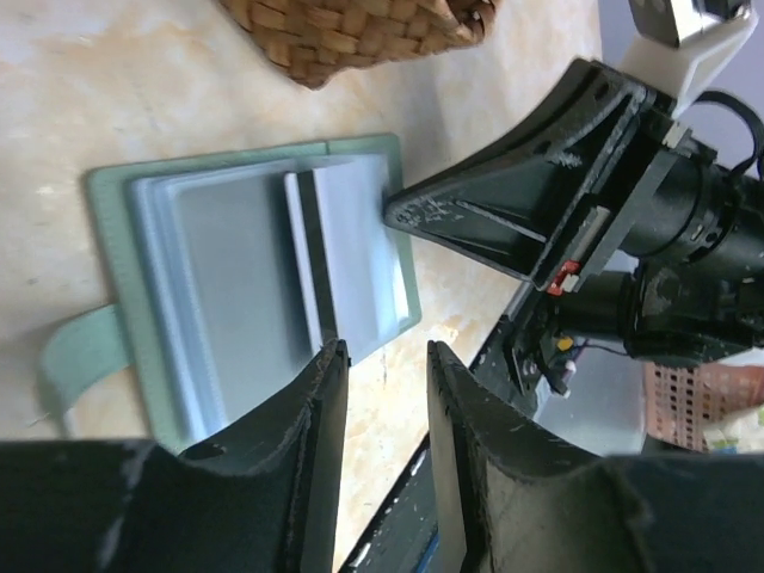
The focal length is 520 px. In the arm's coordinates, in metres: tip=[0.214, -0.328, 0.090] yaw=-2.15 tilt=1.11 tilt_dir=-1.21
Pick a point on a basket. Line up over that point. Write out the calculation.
Basket: pixel (320, 36)
Going straight down, the gripper lands at: (238, 329)
Offset right in the image ≈ 0.011 m
Offset up in the image ≈ 0.104 m
Image right, in the arm's axes = (cos(yaw), sin(yaw)) = (cos(-2.15), sin(-2.15)) = (-0.547, -0.837)
Image up, in the arm's axes = (-sin(yaw), cos(yaw)) = (0.837, -0.547)
Move = offset right × image right + offset up × image up = 0.011 × (-0.547, -0.837) + 0.104 × (0.837, -0.547) = (0.081, -0.066) m
New position = tip + move = (0.214, -0.328) + (0.081, -0.066) = (0.295, -0.394) m
Distance to move = √(0.081² + (-0.066)²) = 0.104 m
Lined up before the move (within 0.02 m)? 0.104 ≥ 0.02, so no
